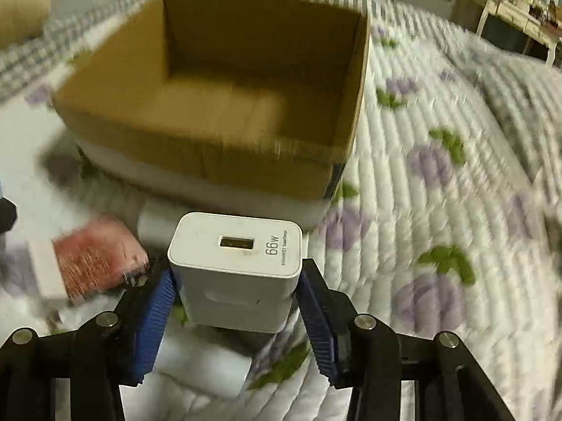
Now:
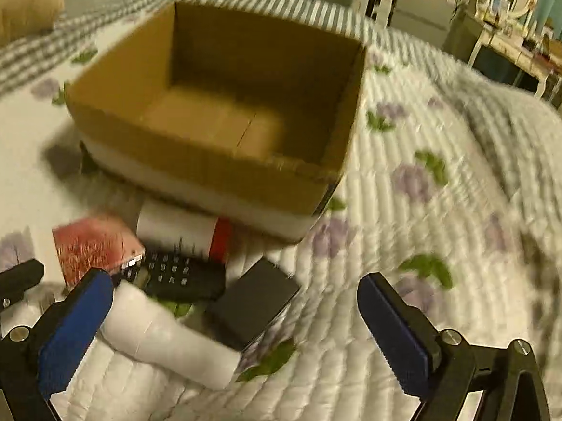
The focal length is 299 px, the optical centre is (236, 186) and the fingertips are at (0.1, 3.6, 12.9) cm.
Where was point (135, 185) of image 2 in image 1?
[135, 184]
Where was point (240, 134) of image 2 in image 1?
[242, 122]
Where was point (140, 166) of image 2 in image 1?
[138, 165]
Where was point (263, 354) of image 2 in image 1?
[276, 359]
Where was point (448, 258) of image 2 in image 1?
[469, 249]
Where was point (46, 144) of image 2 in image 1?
[43, 151]
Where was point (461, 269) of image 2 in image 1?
[483, 261]
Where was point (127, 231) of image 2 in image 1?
[128, 236]
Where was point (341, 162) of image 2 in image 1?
[347, 140]
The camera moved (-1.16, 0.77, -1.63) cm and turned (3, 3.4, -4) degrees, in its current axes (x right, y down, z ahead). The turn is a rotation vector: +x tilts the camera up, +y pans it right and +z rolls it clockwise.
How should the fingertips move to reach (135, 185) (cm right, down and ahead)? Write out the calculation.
In image 1: (135, 184)
Lens distortion: small
With the camera's turn undone = (135, 184) rotated by (-3, -3.4, 4) degrees = (115, 192)
Disparity in x = 115 − 135 = -20 px
Pixels from centre = 115 − 236 = -121 px
Depth = (focal length × move right − pixels from centre × move ahead) / disparity = (299 × (-1.16) − (-121) × (-1.63)) / (-20) = (-346.84 − 197.23) / (-20) = -544.07 / (-20) = 27.2 cm
Right of the camera ≈ -9.5 cm
Down from the camera ≈ -0.1 cm
From the fingertips = (right, down, depth) − fingertips = (-9.5, -0.1, 27.2) − (0.1, 3.6, 12.9) = (-9.6, -3.7, 14.3) cm
Is that point where the fingertips would close? no
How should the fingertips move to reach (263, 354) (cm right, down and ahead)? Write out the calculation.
In image 1: (276, 359)
Lens distortion: too large to triangulate
Depth by eye ≈ 18.5 cm
Right of the camera ≈ 1.9 cm
Down from the camera ≈ 11.8 cm
From the fingertips = (right, down, depth) − fingertips = (1.9, 11.8, 18.5) − (0.1, 3.6, 12.9) = (1.8, 8.2, 5.6) cm
Is that point where the fingertips would close? no
